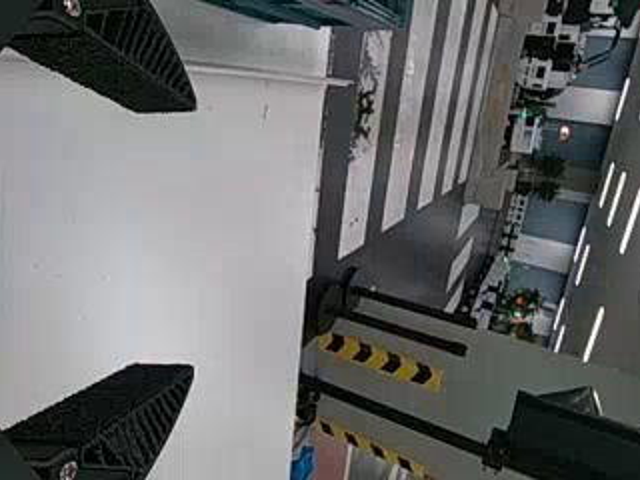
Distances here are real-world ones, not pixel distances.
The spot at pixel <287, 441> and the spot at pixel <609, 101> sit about 15.54m from each other.
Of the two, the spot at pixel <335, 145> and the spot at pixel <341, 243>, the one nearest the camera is the spot at pixel <335, 145>.
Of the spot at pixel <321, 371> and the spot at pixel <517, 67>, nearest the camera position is the spot at pixel <321, 371>.
